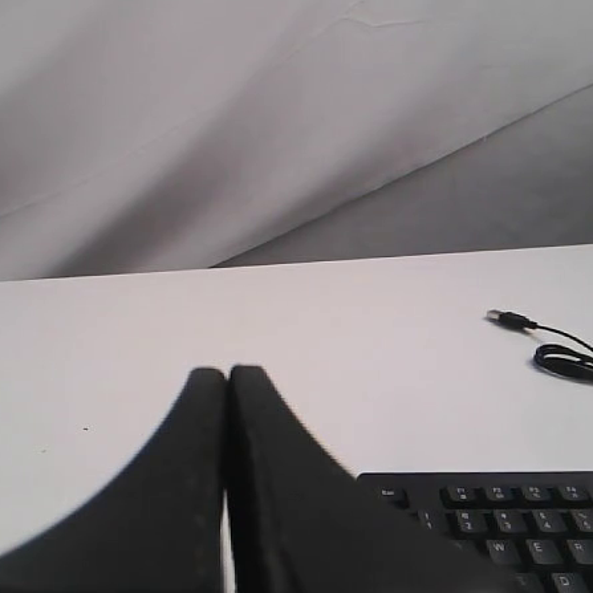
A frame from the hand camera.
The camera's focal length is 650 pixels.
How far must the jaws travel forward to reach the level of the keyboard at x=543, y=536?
Still 13 centimetres.

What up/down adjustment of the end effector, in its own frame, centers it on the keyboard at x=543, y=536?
Move 14 centimetres down.

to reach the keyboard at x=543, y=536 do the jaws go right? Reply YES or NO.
YES

